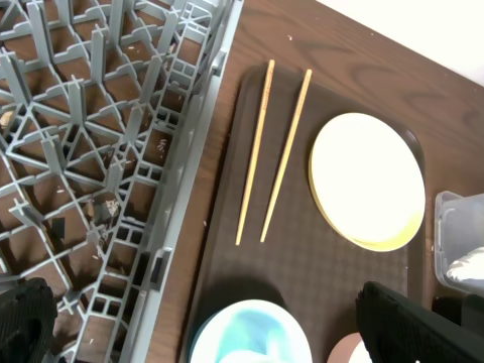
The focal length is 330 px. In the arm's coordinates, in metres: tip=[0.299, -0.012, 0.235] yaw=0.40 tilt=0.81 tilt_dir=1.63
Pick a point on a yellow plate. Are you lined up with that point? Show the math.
Yellow plate: at (367, 185)
Going straight down, the gripper lands at: (118, 286)
Offset right in the image ≈ 0.315 m
Offset up in the image ≈ 0.131 m
Image right, in the arm's axes = (cos(yaw), sin(yaw)) = (cos(0.40), sin(0.40)) = (0.921, 0.389)
Image up, in the arm's axes = (-sin(yaw), cos(yaw)) = (-0.389, 0.921)
Move = offset right × image right + offset up × image up = 0.315 × (0.921, 0.389) + 0.131 × (-0.389, 0.921) = (0.239, 0.243) m
Target = tip + move = (0.299, -0.012) + (0.239, 0.243) = (0.538, 0.231) m
Distance to move = √(0.239² + 0.243²) = 0.341 m
Lined up (within 0.02 m)? 0.341 ≥ 0.02, so no
